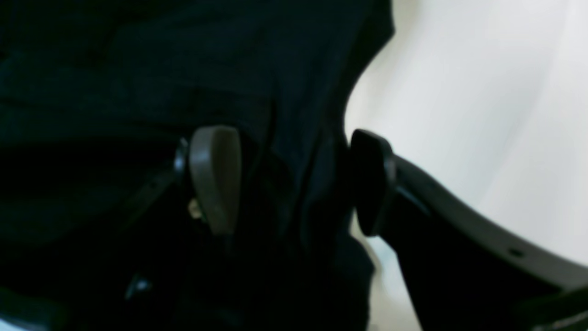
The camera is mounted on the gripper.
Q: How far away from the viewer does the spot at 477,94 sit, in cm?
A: 13.6cm
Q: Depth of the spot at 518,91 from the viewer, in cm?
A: 13.8cm
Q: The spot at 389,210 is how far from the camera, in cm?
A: 8.5cm
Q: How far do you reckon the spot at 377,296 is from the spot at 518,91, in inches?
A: 5.5in
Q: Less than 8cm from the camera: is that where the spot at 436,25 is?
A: No
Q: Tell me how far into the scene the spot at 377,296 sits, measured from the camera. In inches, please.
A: 5.9in
